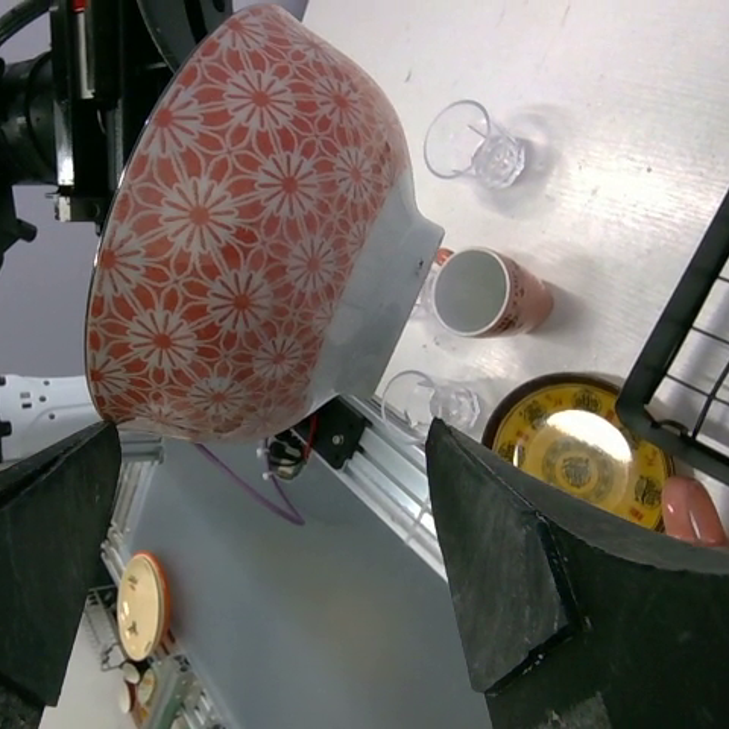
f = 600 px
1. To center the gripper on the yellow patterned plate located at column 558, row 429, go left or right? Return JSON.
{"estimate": "right"}
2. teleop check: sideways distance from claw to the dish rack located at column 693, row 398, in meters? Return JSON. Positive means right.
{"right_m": 0.276}
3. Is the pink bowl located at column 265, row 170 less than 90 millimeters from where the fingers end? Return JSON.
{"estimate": true}
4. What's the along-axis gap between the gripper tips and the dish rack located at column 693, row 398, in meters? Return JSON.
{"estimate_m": 0.158}
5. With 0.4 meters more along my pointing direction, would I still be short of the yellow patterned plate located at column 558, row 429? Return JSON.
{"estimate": false}
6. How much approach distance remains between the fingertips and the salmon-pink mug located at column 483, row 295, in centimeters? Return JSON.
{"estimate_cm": 24.8}
